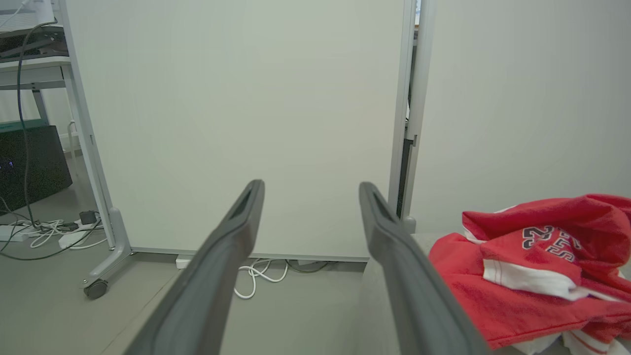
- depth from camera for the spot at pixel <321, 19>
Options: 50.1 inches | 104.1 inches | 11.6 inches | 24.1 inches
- 24.1 inches
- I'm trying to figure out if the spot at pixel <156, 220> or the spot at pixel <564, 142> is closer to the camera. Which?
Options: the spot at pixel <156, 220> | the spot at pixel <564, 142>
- the spot at pixel <564, 142>
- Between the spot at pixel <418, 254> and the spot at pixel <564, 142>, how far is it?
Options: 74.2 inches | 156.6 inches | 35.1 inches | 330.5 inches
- 35.1 inches
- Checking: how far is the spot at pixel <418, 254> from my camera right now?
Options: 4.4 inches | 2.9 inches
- 2.9 inches
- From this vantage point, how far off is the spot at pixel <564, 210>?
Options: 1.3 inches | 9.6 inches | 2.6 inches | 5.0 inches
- 9.6 inches
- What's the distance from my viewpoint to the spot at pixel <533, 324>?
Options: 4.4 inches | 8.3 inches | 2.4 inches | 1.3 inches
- 8.3 inches
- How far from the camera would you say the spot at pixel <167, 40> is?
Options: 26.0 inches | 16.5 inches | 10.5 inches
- 26.0 inches
